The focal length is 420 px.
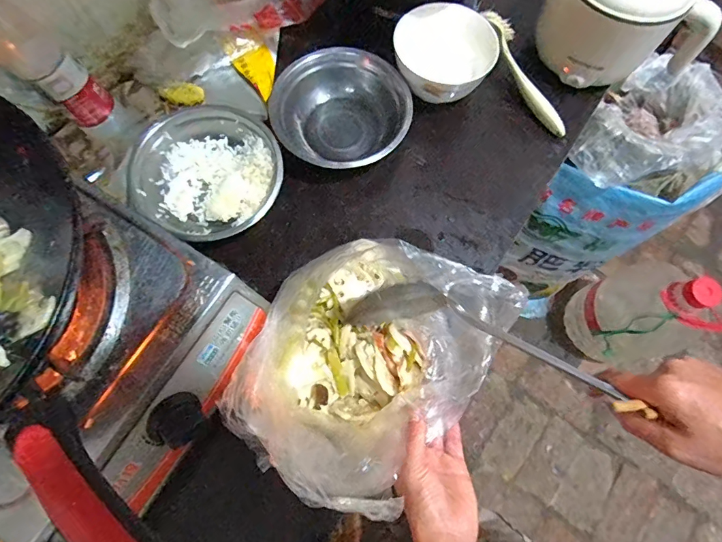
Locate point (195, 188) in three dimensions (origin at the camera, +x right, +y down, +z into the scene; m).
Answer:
(-0.219, -0.110, 0.557)

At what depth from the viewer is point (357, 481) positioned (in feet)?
1.11

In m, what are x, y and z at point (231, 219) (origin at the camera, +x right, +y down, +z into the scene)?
(-0.167, -0.066, 0.540)

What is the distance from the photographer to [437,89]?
555mm

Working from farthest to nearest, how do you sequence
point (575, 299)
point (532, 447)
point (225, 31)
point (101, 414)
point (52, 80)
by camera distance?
point (575, 299) → point (532, 447) → point (225, 31) → point (52, 80) → point (101, 414)

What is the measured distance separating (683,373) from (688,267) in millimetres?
1398

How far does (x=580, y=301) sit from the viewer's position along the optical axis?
123.3 centimetres

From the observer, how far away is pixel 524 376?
1.23m

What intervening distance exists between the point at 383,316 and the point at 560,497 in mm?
992

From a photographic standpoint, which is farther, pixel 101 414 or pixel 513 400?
pixel 513 400

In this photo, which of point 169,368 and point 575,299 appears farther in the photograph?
point 575,299

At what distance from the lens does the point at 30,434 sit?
0.26 meters

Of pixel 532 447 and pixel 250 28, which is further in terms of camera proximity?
pixel 532 447

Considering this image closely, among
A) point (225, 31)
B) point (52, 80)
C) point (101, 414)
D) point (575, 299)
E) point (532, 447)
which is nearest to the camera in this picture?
point (101, 414)

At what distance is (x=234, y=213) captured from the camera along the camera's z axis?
54.1 centimetres

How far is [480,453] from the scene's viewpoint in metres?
1.18

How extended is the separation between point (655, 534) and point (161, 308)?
133.9 cm

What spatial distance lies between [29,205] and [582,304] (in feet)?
4.17

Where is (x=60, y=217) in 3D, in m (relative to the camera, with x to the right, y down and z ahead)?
(-0.290, -0.052, 0.406)

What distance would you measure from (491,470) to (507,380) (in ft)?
0.81

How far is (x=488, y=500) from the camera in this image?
1.14 metres

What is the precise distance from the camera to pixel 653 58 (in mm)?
706

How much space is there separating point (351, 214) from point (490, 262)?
19.0 centimetres
